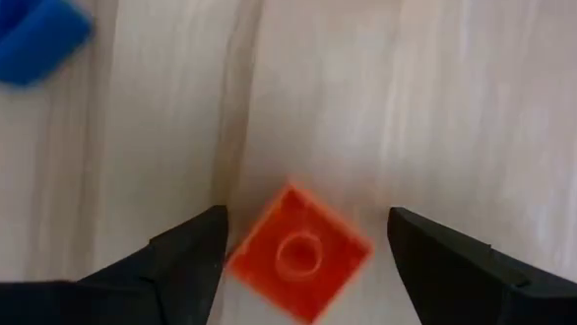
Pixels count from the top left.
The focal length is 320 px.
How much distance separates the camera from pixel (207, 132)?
4.2 inches
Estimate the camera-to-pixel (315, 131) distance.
4.2 inches
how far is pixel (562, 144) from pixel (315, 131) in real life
3.4 inches
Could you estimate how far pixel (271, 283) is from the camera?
3.8 inches
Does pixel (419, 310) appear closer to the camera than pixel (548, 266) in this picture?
Yes
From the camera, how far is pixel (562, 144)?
4.4 inches
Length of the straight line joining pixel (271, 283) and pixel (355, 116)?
2.4 inches
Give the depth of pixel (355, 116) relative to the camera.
4.2 inches
